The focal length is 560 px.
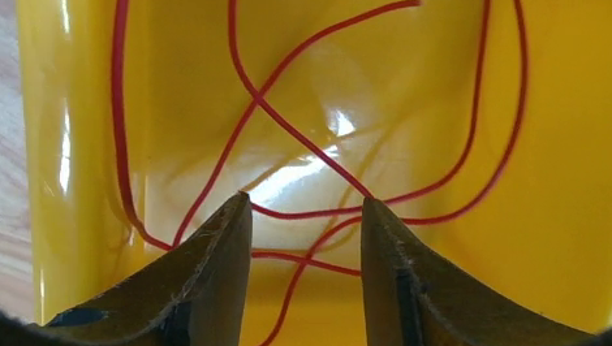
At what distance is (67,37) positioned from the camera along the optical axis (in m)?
0.078

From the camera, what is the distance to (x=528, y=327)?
0.073 meters

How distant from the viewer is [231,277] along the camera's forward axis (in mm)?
111

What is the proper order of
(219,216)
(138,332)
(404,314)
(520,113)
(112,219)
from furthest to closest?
(520,113) → (219,216) → (112,219) → (404,314) → (138,332)

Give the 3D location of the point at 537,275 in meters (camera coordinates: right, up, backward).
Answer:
(0.058, -0.026, -0.142)

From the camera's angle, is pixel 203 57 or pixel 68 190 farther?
pixel 203 57

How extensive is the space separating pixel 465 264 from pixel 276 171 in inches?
2.60

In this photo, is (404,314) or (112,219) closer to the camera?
(404,314)

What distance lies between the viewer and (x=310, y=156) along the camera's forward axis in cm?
17.4

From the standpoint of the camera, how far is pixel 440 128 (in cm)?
17.7

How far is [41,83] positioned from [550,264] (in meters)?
0.118

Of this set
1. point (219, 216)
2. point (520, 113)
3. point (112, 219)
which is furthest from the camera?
point (520, 113)

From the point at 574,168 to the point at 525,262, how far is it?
3.1 cm

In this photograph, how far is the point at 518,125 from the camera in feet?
0.489

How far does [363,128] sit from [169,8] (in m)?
0.067

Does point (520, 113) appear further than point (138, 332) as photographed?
Yes

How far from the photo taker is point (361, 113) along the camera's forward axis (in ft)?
0.561

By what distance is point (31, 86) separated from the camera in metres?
0.080

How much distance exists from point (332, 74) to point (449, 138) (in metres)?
0.045

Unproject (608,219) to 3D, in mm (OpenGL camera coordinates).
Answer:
(64, -10, -118)

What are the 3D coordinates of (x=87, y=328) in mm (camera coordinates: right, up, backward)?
(-26, -19, -69)

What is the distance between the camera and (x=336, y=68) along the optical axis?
16.4 centimetres

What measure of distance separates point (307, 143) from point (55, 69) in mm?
100
